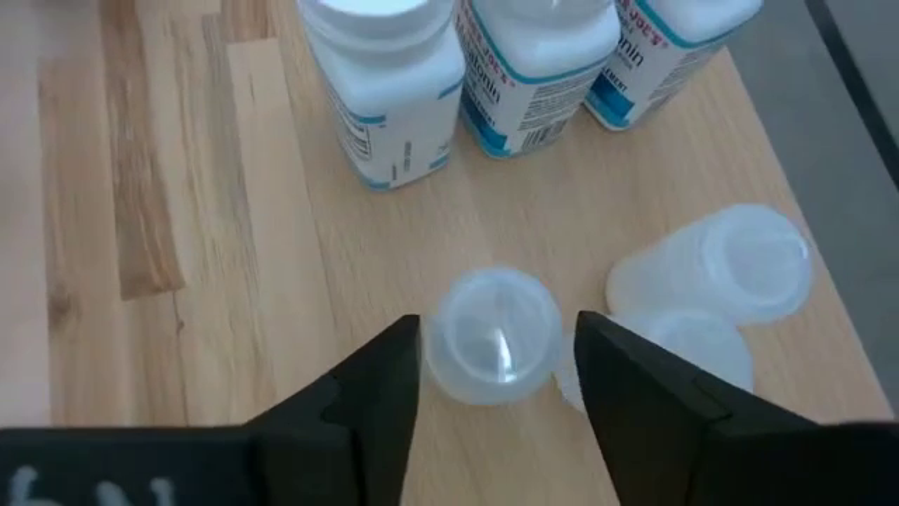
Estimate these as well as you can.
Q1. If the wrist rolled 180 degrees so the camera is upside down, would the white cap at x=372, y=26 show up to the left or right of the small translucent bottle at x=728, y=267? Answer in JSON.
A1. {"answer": "right"}

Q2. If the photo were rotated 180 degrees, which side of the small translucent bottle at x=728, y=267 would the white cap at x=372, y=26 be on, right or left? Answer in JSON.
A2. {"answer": "right"}

